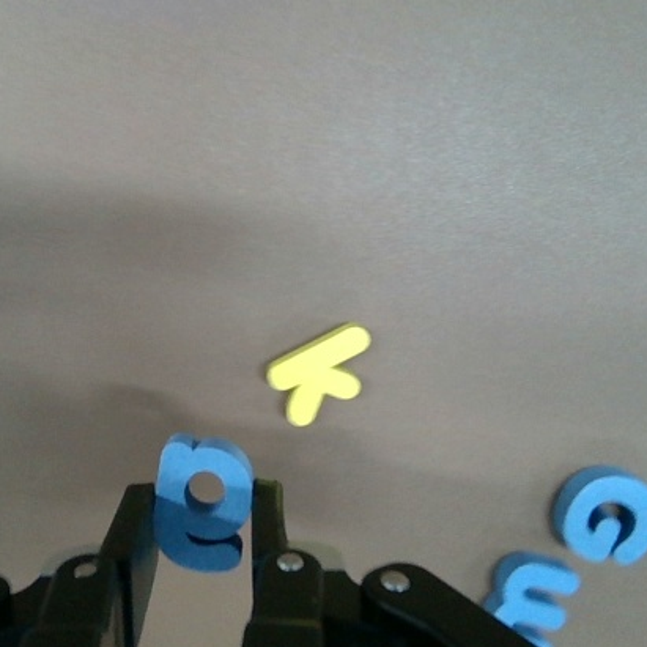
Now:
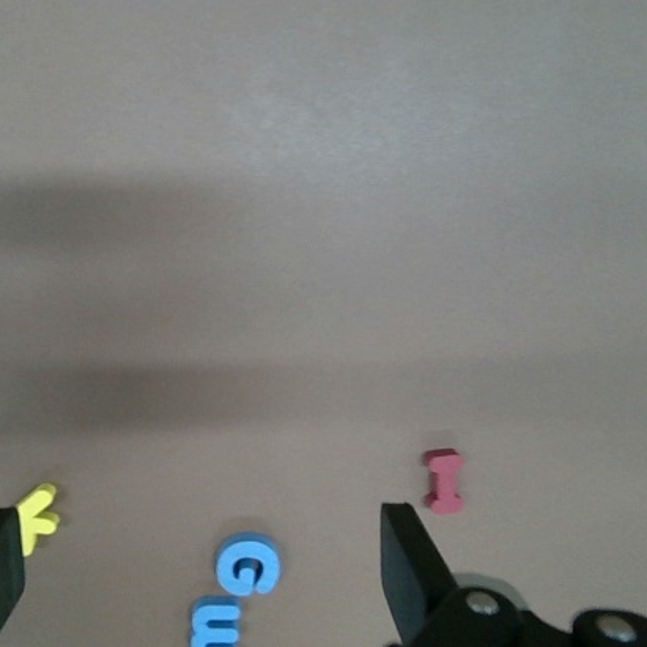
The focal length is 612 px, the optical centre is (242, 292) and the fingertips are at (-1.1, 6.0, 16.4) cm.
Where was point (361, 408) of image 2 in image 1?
out of view
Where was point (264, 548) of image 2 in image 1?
[644, 492]
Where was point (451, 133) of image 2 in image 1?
out of view
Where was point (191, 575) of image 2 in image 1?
[512, 515]
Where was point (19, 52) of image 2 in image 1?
out of view
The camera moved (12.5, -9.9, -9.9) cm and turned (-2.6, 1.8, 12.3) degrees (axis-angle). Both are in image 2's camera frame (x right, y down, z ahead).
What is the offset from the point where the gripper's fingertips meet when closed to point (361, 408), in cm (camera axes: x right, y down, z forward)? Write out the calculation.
In image 1: out of view, so can't triangulate
Depth ≈ 29.6 cm
Right of the camera = (x - centre x) * depth / focal length = (361 - 242) * 29.6 / 612 = 5.8 cm
Down from the camera = (y - centre y) * depth / focal length = (408 - 292) * 29.6 / 612 = 5.6 cm
From the fingertips = (right, down, depth) - fingertips = (5.8, 5.6, 29.6) - (-1.1, 6.0, 16.4) = (6.9, -0.4, 13.2) cm
If I closed now, would that point be between the fingertips? no
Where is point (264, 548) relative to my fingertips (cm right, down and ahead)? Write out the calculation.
In image 1: (644, 492)
Lens distortion: small
Corrected for the turn = (644, 492) rotated by (2.6, -1.8, -12.3) degrees = (642, 373)
Parallax in x = 642 - 264 = 378 px
Pixels from centre = 642 - 242 = 400 px
Depth = (focal length * move right - pixels from centre * move ahead) / parallax = (612 * 12.5 - 400 * (-9.9)) / 378 = (7650 - (-3960)) / 378 = 11610 / 378 = 30.7 cm
Right of the camera ≈ 1.1 cm
Down from the camera ≈ 13.0 cm
From the fingertips = (right, down, depth) - fingertips = (1.1, 13.0, 30.7) - (-1.1, 6.0, 16.4) = (2.2, 7.0, 14.3) cm
If I closed now, would that point be between the fingertips? no
